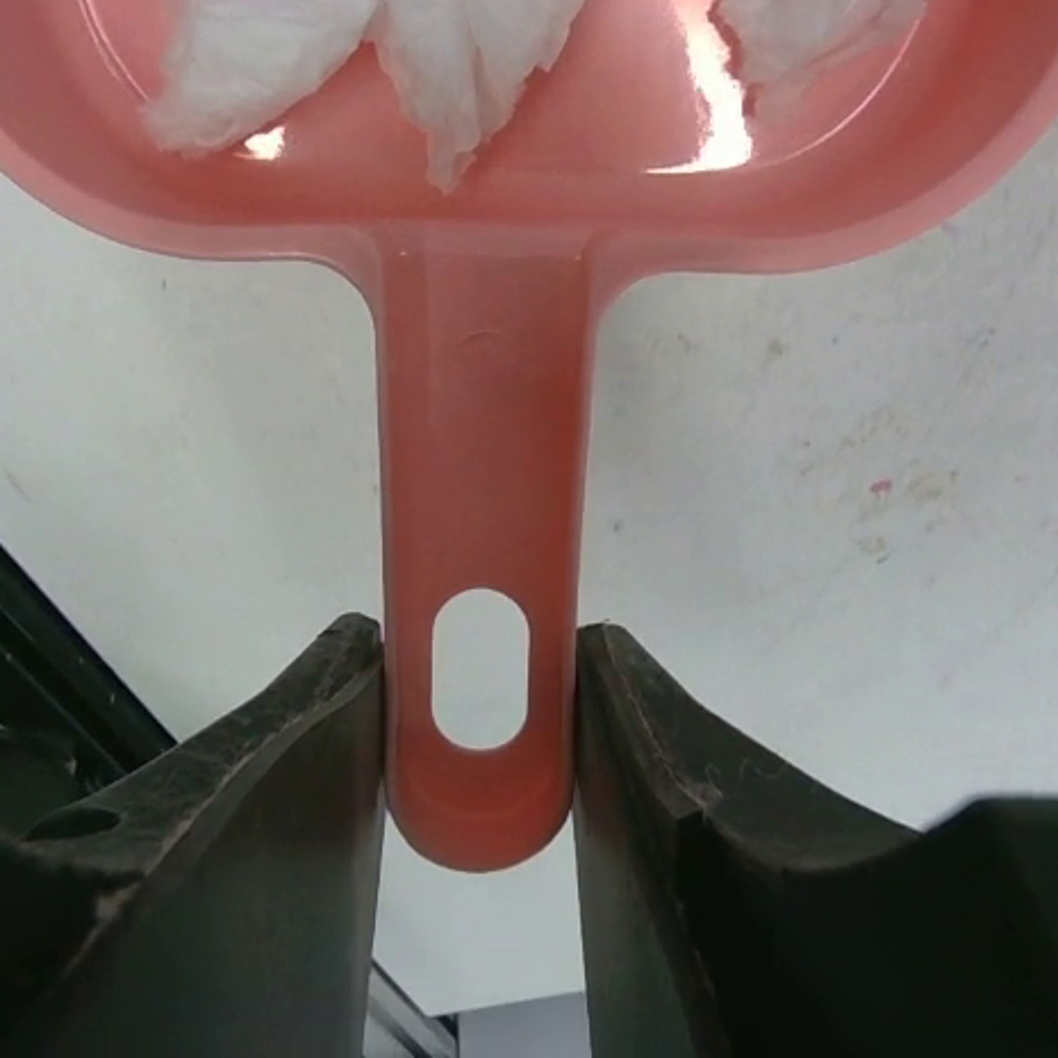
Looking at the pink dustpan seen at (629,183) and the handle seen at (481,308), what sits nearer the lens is the handle.
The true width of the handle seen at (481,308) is 0.024 meters.
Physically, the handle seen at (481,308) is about 0.083 meters in length.
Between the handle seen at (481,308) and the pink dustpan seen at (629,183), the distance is 0.036 meters.
